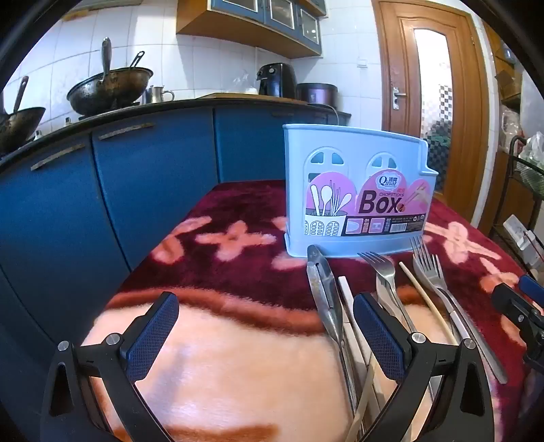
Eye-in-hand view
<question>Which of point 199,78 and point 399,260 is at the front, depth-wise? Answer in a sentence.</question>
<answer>Measured from the camera, the closer of point 199,78 and point 399,260 is point 399,260.</answer>
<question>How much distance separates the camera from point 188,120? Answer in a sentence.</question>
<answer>From the viewpoint of this photo, point 188,120 is 20.3 inches away.</answer>
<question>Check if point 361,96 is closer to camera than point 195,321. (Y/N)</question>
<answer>N</answer>
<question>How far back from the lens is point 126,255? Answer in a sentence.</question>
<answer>The camera sees point 126,255 at a depth of 19.3 inches.</answer>
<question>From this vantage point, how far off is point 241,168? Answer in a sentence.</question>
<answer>Looking through the camera, point 241,168 is about 29.4 inches away.</answer>
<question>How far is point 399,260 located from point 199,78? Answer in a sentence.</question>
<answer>Between point 399,260 and point 199,78, the distance is 50.1 inches.</answer>
